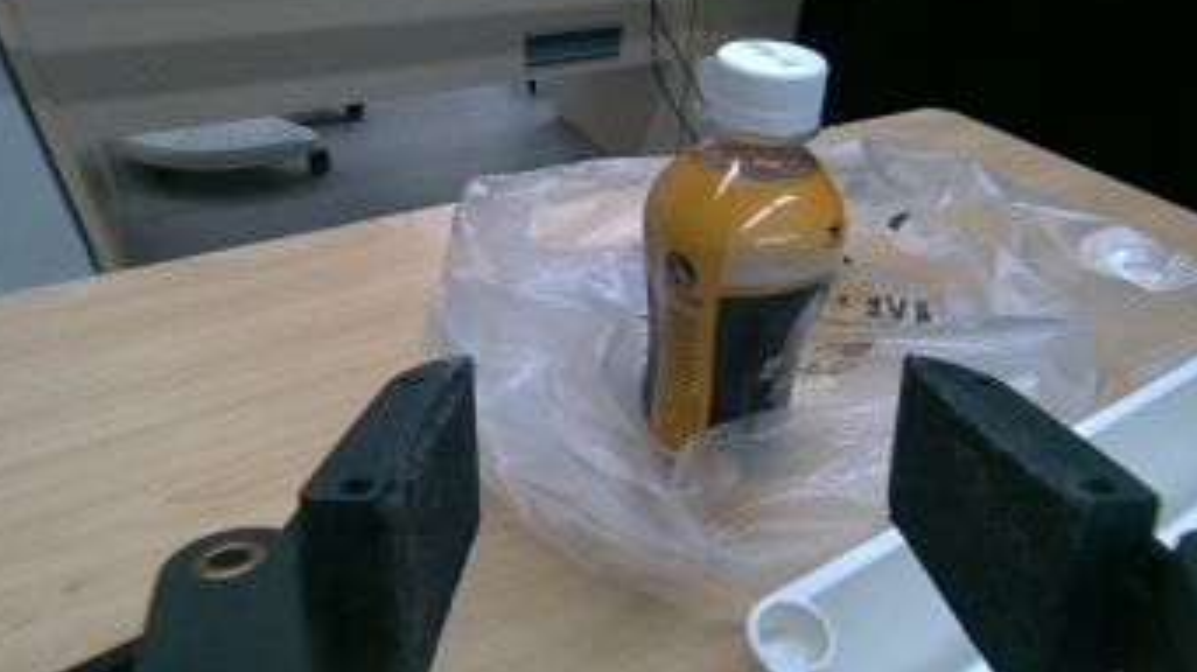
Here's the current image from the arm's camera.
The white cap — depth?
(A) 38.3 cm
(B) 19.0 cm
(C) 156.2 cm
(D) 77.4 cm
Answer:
B
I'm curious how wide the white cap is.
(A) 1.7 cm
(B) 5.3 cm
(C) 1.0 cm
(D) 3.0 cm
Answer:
D
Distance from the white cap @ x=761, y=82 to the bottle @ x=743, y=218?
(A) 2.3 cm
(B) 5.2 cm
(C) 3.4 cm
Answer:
C
